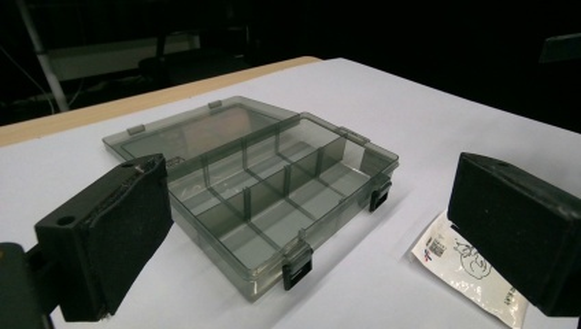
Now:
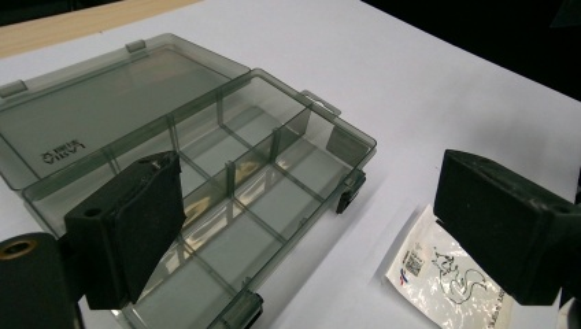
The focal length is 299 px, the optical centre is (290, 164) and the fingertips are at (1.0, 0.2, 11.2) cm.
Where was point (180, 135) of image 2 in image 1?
[248, 157]
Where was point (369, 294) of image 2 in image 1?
[399, 268]
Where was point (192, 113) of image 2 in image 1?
[257, 140]
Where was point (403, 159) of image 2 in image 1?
[426, 179]
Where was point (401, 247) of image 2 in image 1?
[425, 233]
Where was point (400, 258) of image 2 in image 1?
[424, 241]
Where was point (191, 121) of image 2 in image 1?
[256, 148]
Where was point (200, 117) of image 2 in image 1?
[262, 148]
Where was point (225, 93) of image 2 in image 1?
[281, 129]
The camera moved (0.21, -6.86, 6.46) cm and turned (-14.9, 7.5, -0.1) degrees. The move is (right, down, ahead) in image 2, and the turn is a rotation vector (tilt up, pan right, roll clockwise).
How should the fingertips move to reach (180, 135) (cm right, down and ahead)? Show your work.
Same point in image 1: (248, 157)
Lens distortion: small
With the camera's turn undone = (248, 157) rotated by (14.9, -7.5, 0.1) degrees = (204, 75)
Disparity in y = 75 - 135 = -60 px
Pixels from centre = 75 - 164 = -89 px
Depth = (focal length * move down - pixels from centre * move ahead) / disparity = (299 * (-6.86) - (-89) * 6.46) / (-60) = (-2051.14 - (-574.94)) / (-60) = -1476.2 / (-60) = 24.6 cm
Right of the camera ~ -9.2 cm
Down from the camera ~ -2.5 cm
From the fingertips = (right, down, depth) - fingertips = (-9.2, -2.5, 24.6) - (1.0, 0.2, 11.2) = (-10.2, -2.7, 13.4) cm
If I closed now, would that point be between the fingertips? no
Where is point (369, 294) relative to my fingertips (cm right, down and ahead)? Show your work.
Same point in image 1: (399, 268)
Lens distortion: small
With the camera's turn undone = (399, 268) rotated by (14.9, -7.5, 0.1) degrees = (352, 184)
Disparity in y = 184 - 294 = -110 px
Pixels from centre = 184 - 164 = 20 px
Depth = (focal length * move down - pixels from centre * move ahead) / disparity = (299 * (-6.86) - 20 * 6.46) / (-110) = (-2051.14 - 129.2) / (-110) = -2180.34 / (-110) = 19.8 cm
Right of the camera = (x - centre x) * depth / focal length = (369 - 290) * 19.8 / 299 = 5.2 cm
Down from the camera = (y - centre y) * depth / focal length = (294 - 164) * 19.8 / 299 = 8.6 cm
From the fingertips = (right, down, depth) - fingertips = (5.2, 8.6, 19.8) - (1.0, 0.2, 11.2) = (4.2, 8.4, 8.6) cm
If I closed now, would that point be between the fingertips? no
